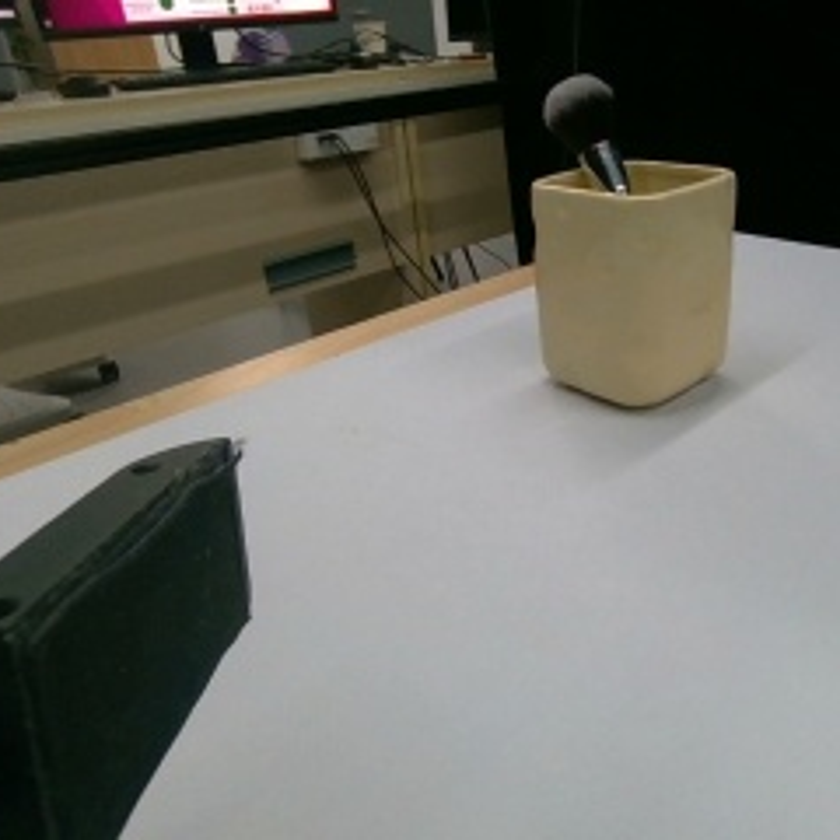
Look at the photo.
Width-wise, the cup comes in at 9.9 cm.
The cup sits 35.6 cm from the camera.
